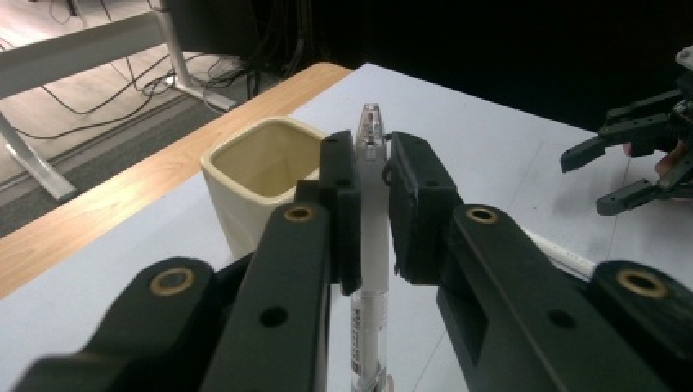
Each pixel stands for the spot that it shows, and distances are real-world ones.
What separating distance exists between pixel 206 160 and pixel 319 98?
0.30m

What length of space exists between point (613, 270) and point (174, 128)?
1768 mm

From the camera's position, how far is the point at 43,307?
10.87 inches

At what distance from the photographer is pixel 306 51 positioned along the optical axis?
1506 mm

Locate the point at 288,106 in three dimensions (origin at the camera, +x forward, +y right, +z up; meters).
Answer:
(0.536, -0.088, 0.135)

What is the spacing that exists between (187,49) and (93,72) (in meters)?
0.56

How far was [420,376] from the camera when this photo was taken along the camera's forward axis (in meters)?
0.24

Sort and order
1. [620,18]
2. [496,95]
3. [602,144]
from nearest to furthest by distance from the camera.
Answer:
[602,144] < [620,18] < [496,95]

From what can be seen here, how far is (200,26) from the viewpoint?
5.863 ft

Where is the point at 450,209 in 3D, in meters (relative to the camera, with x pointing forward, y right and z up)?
(0.084, 0.025, -0.003)

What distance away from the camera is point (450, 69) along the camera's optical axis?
4.127 feet

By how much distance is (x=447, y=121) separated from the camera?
47.8 cm

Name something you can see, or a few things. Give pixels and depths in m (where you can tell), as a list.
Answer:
- clear-tipped pen (371, 245)
- cup (257, 175): 0.289 m

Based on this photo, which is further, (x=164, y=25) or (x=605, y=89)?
(x=164, y=25)

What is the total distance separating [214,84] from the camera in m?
1.88

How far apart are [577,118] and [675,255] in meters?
0.95

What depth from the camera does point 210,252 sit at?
0.32 m

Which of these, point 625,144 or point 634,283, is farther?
point 625,144
